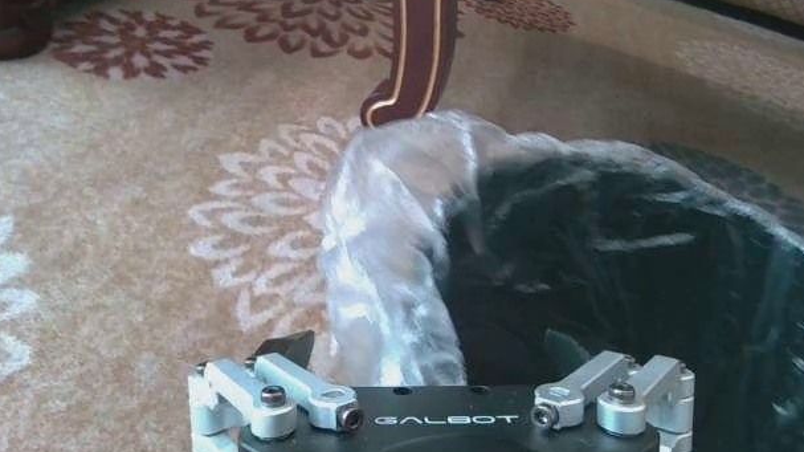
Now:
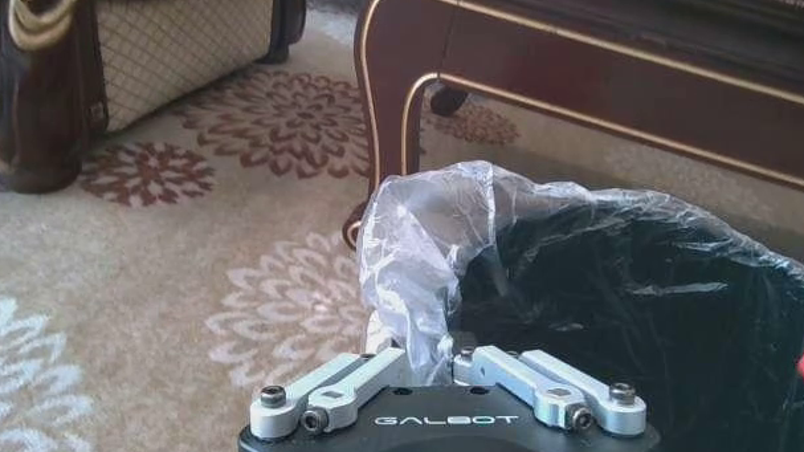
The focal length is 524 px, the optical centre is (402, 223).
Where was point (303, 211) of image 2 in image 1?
[316, 92]
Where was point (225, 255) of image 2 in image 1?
[218, 136]
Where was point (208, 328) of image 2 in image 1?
[190, 218]
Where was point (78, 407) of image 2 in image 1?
[20, 303]
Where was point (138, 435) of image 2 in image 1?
[92, 340]
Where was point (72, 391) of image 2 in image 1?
[14, 284]
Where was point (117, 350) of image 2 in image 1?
[75, 239]
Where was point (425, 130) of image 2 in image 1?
[464, 13]
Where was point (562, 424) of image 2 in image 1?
moved
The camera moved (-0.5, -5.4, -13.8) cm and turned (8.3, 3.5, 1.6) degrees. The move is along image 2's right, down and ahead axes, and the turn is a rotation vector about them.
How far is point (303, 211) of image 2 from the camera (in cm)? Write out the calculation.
In image 1: (316, 92)
Lens distortion: small
With the camera's turn undone = (316, 92) rotated by (-8.3, -3.5, -1.6) degrees = (283, 172)
Shift in y = 172 - 211 = -39 px
Pixels from centre = 172 - 223 = -51 px
Depth = (focal length * move down - pixels from centre * move ahead) / shift = (524 * (-5.4) - (-51) * (-13.8)) / (-39) = (-2829.6 - 703.8) / (-39) = -3533.4 / (-39) = 90.6 cm
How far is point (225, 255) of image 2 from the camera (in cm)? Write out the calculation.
In image 1: (218, 136)
Lens distortion: small
With the camera's turn undone = (218, 136) rotated by (-8.3, -3.5, -1.6) degrees = (182, 217)
Shift in x = 182 - 225 = -43 px
Pixels from centre = 182 - 402 = -220 px
Depth = (focal length * move right - pixels from centre * move ahead) / shift = (524 * (-0.5) - (-220) * (-13.8)) / (-43) = (-262 - 3036) / (-43) = -3298 / (-43) = 76.7 cm
